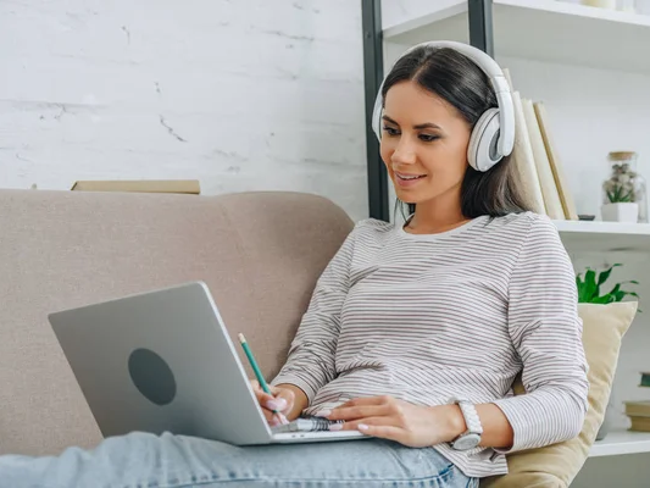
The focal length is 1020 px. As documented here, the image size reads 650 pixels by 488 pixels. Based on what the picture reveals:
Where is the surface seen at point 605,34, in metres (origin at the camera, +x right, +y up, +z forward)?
(0.59, 0.44, 2.17)

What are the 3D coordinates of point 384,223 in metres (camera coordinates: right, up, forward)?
(0.10, 0.03, 1.74)

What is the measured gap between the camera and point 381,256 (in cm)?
163

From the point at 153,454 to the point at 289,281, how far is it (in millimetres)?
660

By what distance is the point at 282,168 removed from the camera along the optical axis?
2.11m

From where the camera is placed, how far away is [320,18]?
2.17m

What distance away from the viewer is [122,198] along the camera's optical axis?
165 cm

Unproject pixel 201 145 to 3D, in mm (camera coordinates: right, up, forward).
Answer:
(-245, 195, 2031)

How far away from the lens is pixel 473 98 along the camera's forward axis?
154cm

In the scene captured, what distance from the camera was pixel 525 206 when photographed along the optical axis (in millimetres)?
1622

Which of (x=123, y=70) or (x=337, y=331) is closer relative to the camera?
(x=337, y=331)

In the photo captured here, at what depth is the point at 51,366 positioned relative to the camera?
1.49 m

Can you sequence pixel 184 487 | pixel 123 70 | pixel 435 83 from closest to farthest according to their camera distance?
pixel 184 487, pixel 435 83, pixel 123 70

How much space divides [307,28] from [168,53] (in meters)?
0.32

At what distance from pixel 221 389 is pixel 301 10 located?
124 cm

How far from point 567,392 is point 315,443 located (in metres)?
0.36

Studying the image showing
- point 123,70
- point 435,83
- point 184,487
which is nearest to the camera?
point 184,487

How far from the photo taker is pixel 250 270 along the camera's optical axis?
170 centimetres

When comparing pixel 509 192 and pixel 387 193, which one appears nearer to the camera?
pixel 509 192

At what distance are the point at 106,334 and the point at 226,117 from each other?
0.94 meters

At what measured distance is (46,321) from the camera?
1508 mm

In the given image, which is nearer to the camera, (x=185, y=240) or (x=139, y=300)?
(x=139, y=300)

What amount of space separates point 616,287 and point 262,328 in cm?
86
